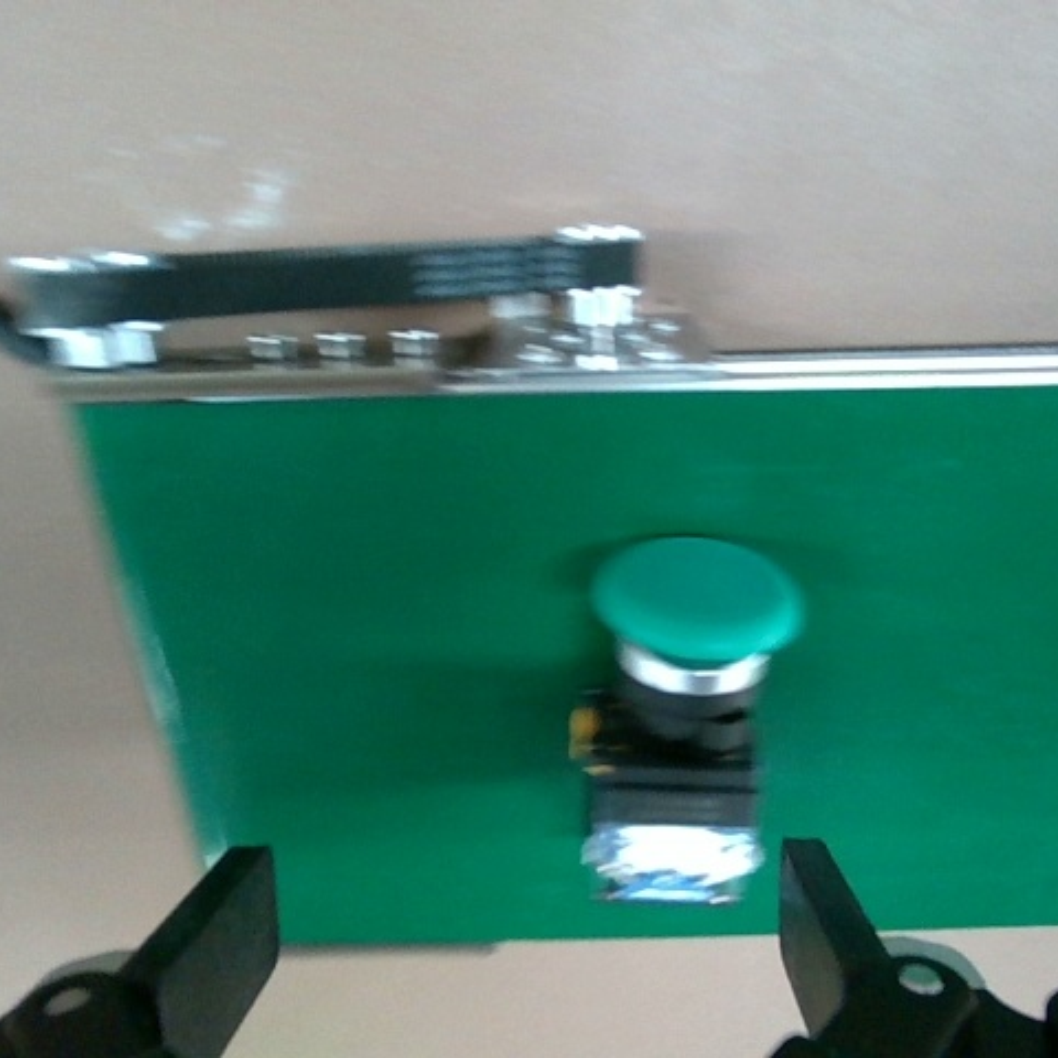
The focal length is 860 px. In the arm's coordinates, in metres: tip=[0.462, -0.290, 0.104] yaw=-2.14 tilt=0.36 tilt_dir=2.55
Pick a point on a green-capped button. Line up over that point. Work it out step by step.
Green-capped button: pixel (699, 600)
Going straight down, the gripper lands at: (542, 733)
Error right in the picture ~ 0.035 m
Error up in the picture ~ 0.039 m
Picture right, in the arm's axes = (cos(yaw), sin(yaw)) = (cos(-2.14), sin(-2.14)) = (-0.539, -0.842)
Picture up, in the arm's axes = (-sin(yaw), cos(yaw)) = (0.842, -0.539)
Move = error right * picture right + error up * picture up = 0.035 * (-0.539, -0.842) + 0.039 * (0.842, -0.539) = (0.014, -0.050) m
Goal = tip + move = (0.462, -0.290) + (0.014, -0.050) = (0.476, -0.340) m
Length of the move = sqrt(0.014**2 + (-0.050)**2) = 0.052 m
Lined up before the move (within 0.02 m)? 0.052 >= 0.02, so no
